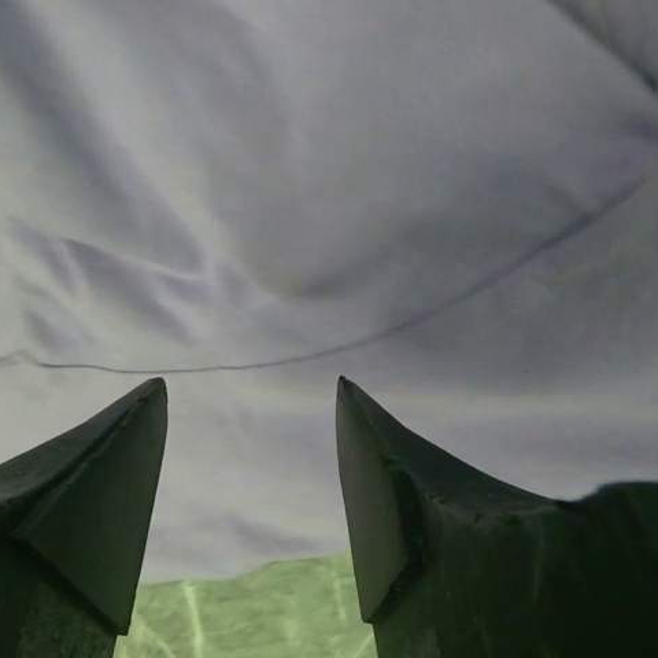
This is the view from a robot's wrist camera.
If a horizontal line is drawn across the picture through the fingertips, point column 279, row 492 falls below it.
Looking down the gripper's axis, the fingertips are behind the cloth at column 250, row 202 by 5.8 centimetres.
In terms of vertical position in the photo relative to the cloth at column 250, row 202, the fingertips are further down.
